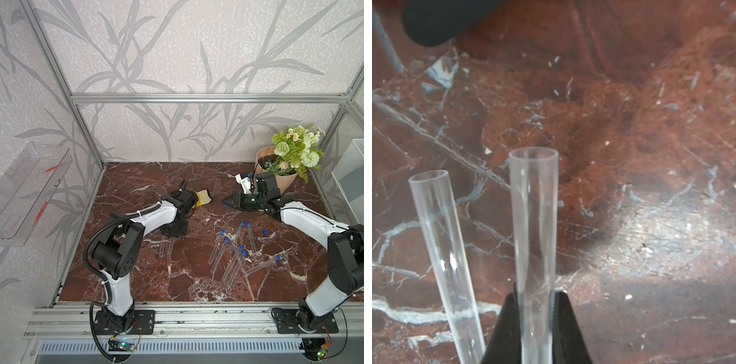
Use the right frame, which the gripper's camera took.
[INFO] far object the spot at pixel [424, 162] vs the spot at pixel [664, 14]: The spot at pixel [424, 162].
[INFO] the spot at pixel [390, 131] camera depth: 9.1 centimetres.
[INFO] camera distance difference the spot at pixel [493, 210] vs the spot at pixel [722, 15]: 2.7 centimetres.
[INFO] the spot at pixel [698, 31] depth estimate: 7.4 centimetres.
